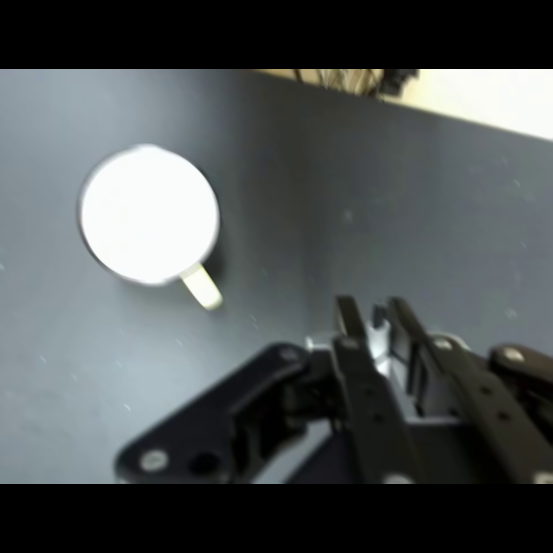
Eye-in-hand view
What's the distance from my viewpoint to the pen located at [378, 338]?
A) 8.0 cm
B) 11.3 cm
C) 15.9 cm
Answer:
C) 15.9 cm
